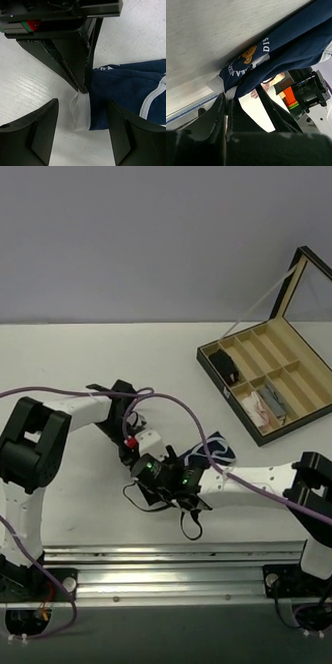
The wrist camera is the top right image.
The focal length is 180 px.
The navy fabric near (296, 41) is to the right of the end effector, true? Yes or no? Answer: Yes
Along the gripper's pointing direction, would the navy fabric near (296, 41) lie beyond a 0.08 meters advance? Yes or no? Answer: No
